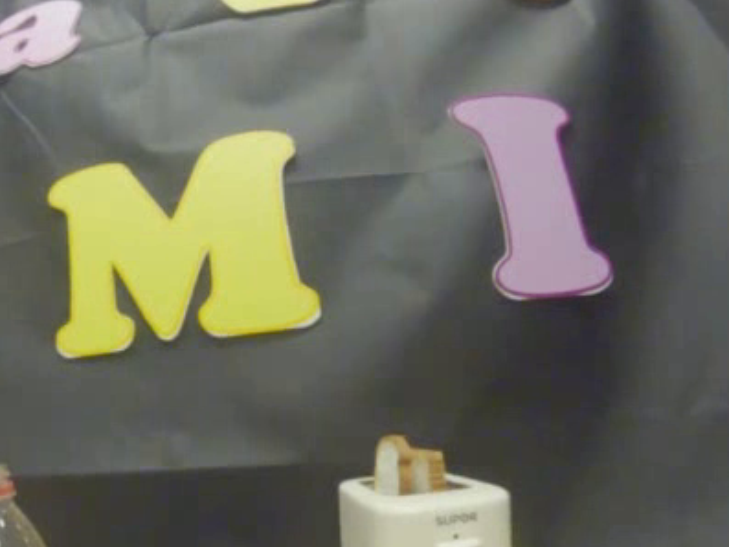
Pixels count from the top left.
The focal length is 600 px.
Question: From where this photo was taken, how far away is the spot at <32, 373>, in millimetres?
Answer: ~706 mm

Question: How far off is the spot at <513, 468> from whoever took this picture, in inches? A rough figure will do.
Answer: ~26 in

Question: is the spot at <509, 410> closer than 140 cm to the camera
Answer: Yes

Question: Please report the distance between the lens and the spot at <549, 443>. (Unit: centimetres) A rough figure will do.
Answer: ~68 cm

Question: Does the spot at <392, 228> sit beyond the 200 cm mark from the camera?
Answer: No

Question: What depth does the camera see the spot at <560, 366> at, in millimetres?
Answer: ~699 mm

